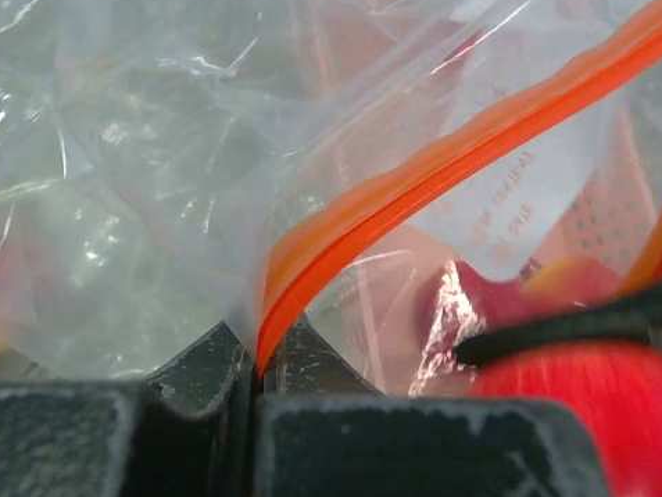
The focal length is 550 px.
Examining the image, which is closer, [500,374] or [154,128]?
[500,374]

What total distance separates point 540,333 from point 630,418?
1.47 inches

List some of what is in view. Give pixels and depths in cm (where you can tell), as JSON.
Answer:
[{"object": "orange zipper", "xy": [476, 149]}, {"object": "zip-top bag", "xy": [131, 140], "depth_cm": 33.9}]

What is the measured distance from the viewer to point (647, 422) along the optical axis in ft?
0.357

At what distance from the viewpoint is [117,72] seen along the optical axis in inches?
13.92

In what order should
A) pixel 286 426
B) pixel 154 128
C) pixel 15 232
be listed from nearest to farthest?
pixel 286 426 → pixel 15 232 → pixel 154 128

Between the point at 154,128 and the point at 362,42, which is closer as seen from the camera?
the point at 154,128

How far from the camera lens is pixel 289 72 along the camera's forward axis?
1.254ft

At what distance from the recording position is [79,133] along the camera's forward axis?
0.335 m

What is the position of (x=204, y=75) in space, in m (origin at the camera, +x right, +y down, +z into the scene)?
(-0.087, -0.119, 0.365)

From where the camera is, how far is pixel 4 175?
318 millimetres

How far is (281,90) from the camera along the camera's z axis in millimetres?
374

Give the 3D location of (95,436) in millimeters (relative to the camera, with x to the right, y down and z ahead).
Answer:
(-15, 12, 33)

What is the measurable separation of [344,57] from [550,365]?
0.318 m

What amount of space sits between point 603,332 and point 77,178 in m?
0.300

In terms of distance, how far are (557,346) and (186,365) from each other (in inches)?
3.83

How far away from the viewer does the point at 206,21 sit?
0.387 meters

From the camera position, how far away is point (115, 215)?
32.2 centimetres
